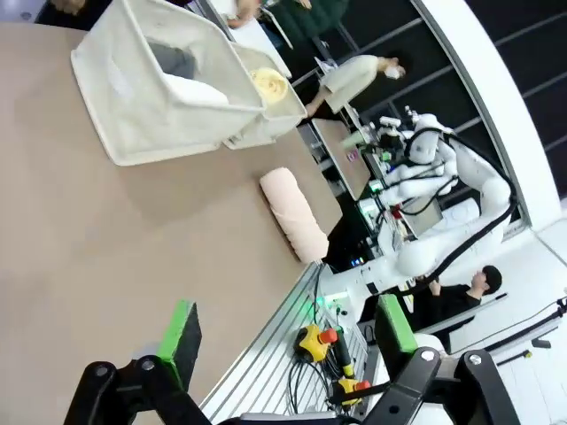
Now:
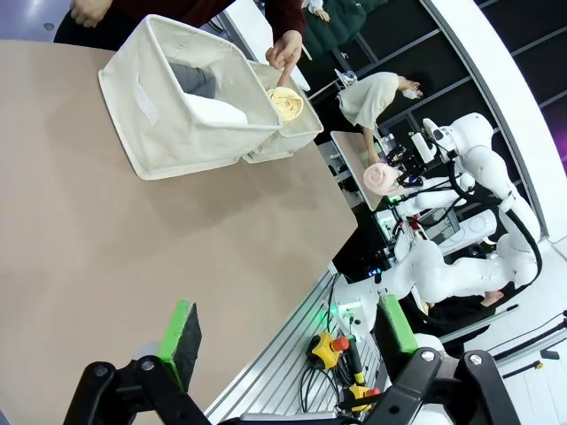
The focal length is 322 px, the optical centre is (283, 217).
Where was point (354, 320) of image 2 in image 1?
[341, 311]
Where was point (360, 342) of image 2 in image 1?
[347, 333]
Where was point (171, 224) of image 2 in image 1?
[148, 213]
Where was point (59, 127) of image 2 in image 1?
[28, 110]
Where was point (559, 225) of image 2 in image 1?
[542, 214]
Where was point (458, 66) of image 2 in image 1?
[440, 55]
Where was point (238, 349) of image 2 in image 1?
[224, 347]
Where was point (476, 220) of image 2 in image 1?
[458, 209]
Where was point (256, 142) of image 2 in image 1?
[238, 126]
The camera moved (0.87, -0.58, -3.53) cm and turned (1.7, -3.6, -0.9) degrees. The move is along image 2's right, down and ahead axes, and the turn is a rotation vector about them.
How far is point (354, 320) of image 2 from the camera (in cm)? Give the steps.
Match in image 1: (341, 311)
Lens distortion: too large to triangulate
Depth by eye ≈ 104.9 cm
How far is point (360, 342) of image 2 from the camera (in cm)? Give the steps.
Match in image 1: (347, 333)
Lens distortion: too large to triangulate
Depth by eye ≈ 106.3 cm
